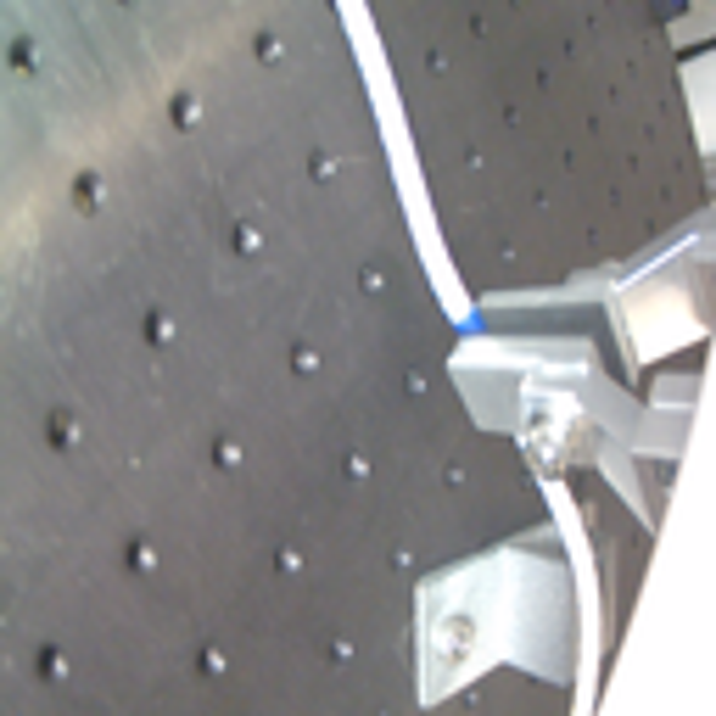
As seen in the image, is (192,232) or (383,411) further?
(383,411)

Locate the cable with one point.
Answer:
(416, 204)

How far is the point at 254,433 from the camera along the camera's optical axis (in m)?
0.129

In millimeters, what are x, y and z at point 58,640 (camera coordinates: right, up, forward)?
(-58, -41, 103)

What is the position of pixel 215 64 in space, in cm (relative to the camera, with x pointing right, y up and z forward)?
(-3.1, 4.9, 12.2)

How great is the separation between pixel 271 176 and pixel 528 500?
114 mm

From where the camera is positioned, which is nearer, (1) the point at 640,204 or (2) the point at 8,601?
(2) the point at 8,601

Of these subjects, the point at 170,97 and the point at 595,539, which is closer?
the point at 170,97

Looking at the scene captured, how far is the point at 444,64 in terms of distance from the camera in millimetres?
164

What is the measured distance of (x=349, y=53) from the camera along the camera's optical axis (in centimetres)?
14.4

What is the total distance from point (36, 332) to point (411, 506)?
0.098 meters

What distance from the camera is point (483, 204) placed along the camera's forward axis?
17.3 cm

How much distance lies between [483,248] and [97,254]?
0.110 m

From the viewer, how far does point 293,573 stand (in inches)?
5.29

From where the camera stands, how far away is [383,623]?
0.493 feet

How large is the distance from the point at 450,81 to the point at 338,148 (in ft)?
0.149

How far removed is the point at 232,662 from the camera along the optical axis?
0.125 m

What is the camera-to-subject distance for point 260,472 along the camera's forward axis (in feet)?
0.425
